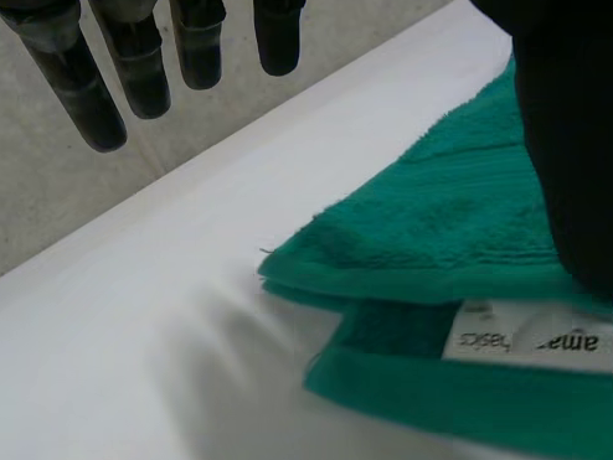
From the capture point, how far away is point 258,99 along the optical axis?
0.694 meters

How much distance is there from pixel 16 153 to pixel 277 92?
345mm

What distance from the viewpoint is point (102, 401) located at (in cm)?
27.2

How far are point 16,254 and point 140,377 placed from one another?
0.393 meters

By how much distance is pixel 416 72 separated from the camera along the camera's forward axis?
57.2 centimetres

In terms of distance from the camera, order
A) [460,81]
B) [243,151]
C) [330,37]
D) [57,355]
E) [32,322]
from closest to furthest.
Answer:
[57,355], [32,322], [460,81], [243,151], [330,37]

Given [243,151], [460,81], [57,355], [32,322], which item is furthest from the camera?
[243,151]

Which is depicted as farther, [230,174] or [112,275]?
[230,174]

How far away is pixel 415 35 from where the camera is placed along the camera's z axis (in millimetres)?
739

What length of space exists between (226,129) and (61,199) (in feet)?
0.759

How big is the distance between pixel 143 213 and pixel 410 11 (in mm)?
543

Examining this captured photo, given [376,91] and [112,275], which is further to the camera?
[376,91]

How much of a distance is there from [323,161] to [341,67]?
35.9 centimetres

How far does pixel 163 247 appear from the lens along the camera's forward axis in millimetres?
431

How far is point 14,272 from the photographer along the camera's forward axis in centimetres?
55.6

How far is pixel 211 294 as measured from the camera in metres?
0.322

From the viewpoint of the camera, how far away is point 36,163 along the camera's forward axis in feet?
1.871

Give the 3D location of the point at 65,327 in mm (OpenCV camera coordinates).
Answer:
(-189, 77, 372)

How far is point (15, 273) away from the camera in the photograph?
1.798 ft

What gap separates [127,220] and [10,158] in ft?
0.517

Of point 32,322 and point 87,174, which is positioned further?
point 87,174

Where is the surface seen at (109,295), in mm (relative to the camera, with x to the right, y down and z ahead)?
(-160, 54, 388)

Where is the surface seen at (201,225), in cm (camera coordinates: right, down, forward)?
(-9.5, -0.4, 43.9)
